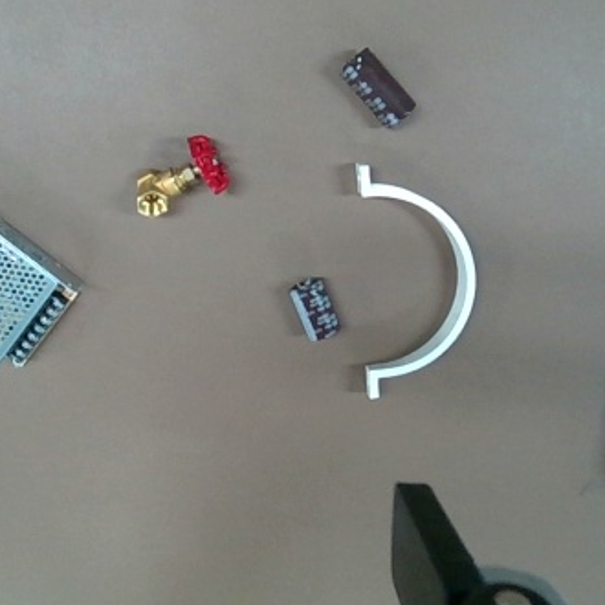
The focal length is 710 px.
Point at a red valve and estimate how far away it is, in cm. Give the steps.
Location: (204, 153)
Edge pixels: (195, 136), (223, 192)
Apparent size = sqrt((223 - 195)**2 + (192 - 136)**2) = 63 px
Real size ~ 4.9 cm
Depth = focal length * real size / apparent size = 710 * 4.9 / 63 = 55.2 cm
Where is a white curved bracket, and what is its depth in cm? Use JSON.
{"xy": [428, 354], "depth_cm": 59.6}
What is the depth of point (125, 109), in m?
0.588
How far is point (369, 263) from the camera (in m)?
0.606
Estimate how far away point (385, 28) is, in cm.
57.2
